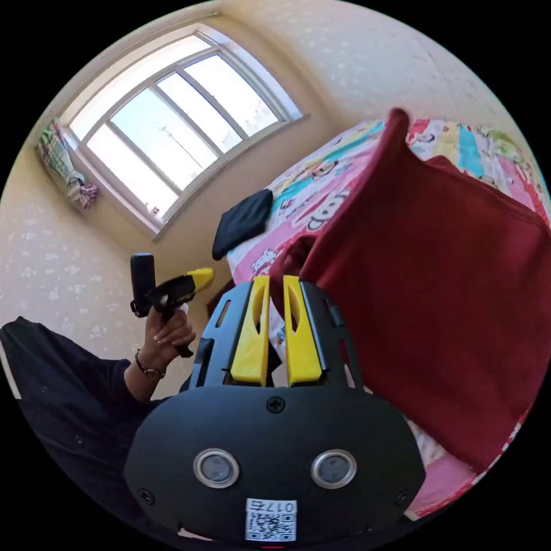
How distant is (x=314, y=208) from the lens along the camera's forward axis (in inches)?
19.48

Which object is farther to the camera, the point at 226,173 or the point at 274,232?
the point at 226,173

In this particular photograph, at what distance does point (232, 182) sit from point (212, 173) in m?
0.20

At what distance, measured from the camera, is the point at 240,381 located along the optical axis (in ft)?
0.19

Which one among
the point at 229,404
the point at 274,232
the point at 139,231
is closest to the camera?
the point at 229,404

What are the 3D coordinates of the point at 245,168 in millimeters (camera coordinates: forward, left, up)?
(1204, 261, 990)

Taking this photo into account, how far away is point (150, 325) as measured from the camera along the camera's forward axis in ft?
0.71

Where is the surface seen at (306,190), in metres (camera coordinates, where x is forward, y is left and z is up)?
(0.604, -0.131, 0.378)

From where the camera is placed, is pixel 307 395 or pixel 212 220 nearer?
pixel 307 395

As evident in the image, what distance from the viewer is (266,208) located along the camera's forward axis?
0.64m

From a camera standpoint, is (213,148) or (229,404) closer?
(229,404)

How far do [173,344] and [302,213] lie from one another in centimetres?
51.4

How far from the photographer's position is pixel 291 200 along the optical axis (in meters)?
0.61

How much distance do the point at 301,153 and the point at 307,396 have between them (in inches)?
70.45

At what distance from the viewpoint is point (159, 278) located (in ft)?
4.20

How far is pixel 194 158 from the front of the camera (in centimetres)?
110.9

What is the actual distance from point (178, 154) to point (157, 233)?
0.76 meters

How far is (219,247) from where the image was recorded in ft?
2.23

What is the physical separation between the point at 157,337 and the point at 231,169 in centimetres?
143.4

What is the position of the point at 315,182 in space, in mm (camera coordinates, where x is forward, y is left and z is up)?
(601, -173, 418)

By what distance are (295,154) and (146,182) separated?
55.58 inches

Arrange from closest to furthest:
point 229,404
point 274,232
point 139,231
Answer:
point 229,404, point 274,232, point 139,231

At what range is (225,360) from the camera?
0.212ft
